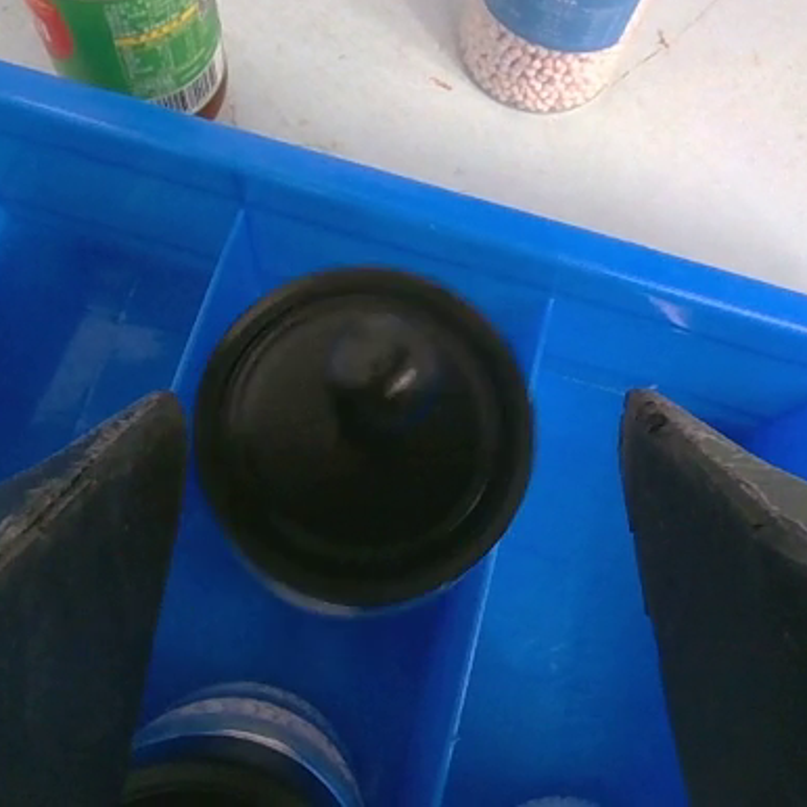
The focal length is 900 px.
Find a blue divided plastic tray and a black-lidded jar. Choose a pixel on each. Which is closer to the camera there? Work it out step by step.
Blue divided plastic tray: pixel (21, 241), depth ≈ 27.6 cm
Black-lidded jar: pixel (360, 419), depth ≈ 15.6 cm
Depths: 15.6 < 27.6
Answer: black-lidded jar
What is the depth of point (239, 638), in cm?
25.1
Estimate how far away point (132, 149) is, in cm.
21.4
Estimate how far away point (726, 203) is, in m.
0.319
